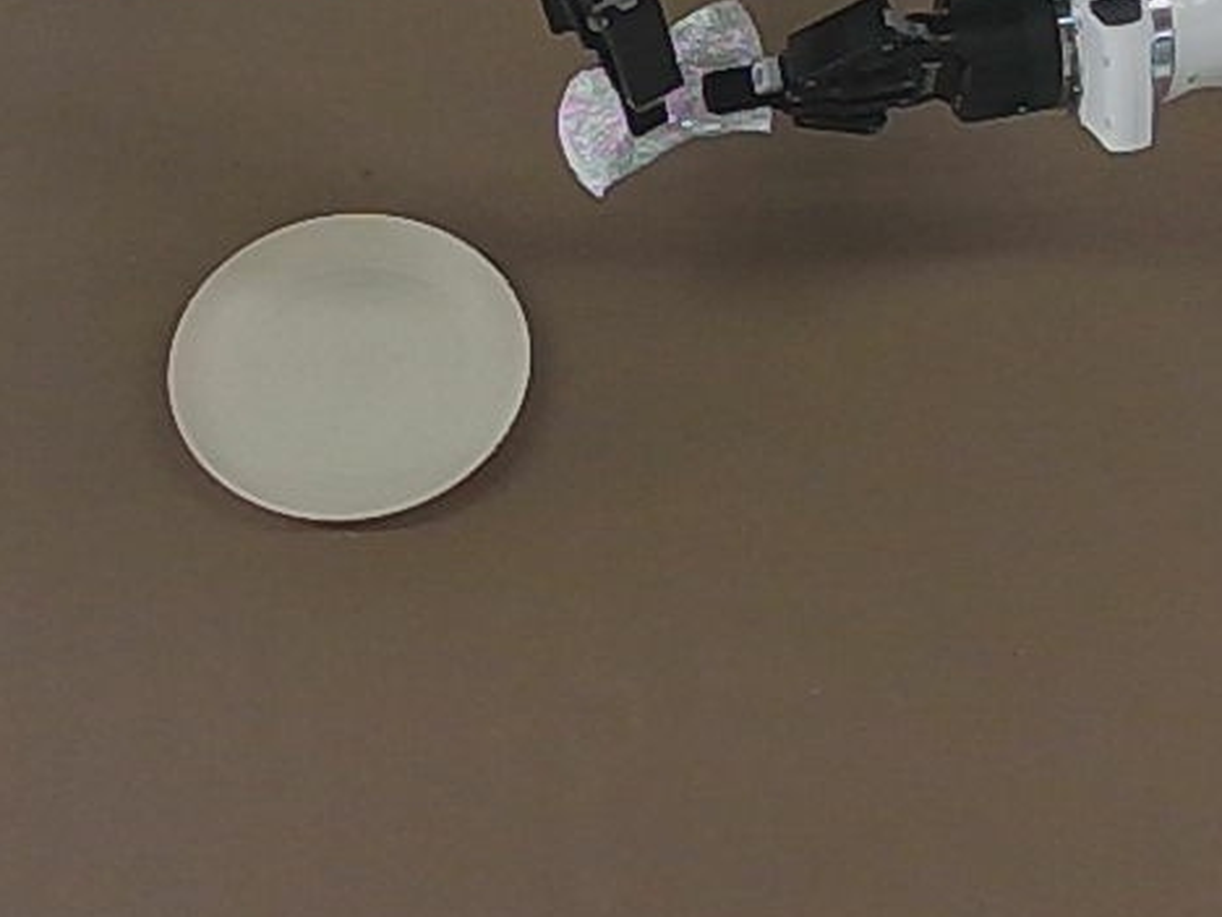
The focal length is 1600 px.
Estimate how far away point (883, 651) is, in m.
0.929
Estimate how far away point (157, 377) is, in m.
1.013
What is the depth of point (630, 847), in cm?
86.2
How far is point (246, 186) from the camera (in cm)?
111.8
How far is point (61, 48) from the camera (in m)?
1.197
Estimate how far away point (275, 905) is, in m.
0.841
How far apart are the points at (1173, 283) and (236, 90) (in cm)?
67.3
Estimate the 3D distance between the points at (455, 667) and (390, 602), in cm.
5.7
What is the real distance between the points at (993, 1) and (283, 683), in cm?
53.7
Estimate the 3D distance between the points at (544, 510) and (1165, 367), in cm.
41.7
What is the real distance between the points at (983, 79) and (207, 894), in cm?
58.4
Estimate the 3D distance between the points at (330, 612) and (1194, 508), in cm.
52.9
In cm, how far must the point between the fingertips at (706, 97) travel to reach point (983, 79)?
14.1
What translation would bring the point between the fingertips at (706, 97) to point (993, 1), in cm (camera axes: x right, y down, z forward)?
14.1, -4.4, -3.7
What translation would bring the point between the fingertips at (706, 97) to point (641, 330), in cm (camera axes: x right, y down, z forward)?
-2.6, 12.9, 21.3
